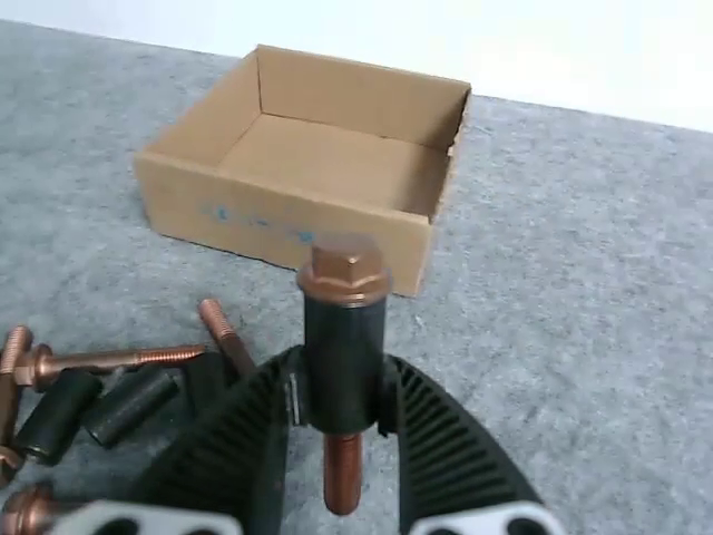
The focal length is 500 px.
What's the camera's distance to the black sleeve at pixel <344, 334>, in inches? Answer: 4.4 inches
Work out how far the copper bolt at pixel <344, 268> is from the camera's viewpoint. Report lengths in inches. Answer: 4.3 inches
Tell me how far into the scene pixel <242, 390> sits, measured from the camera. Report lengths in inches. Answer: 4.2 inches
Check whether the distance from the camera to pixel <525, 295> is below 20 inches. Answer: yes
Guess how far pixel <640, 457> is from the lens. Report lengths in inches. Answer: 8.2 inches
At what distance from the camera does pixel <651, 480> appear, in inches? Answer: 7.9 inches
So how much further back is pixel <428, 236> than pixel <107, 398>, then, in inches? Answer: 1.2 inches
